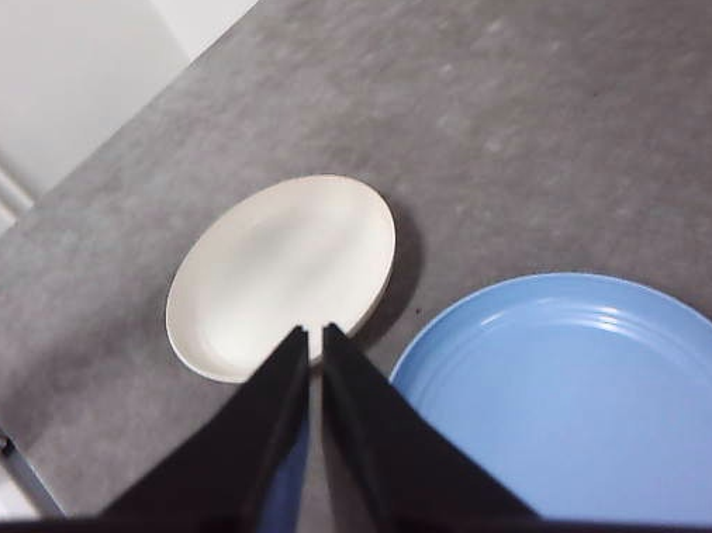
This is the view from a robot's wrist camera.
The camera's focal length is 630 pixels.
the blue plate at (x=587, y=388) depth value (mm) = 362
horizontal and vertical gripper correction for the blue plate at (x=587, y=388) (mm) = right: 155 and down: 162
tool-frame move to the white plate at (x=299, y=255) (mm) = left: 11, down: 167 and forward: 370
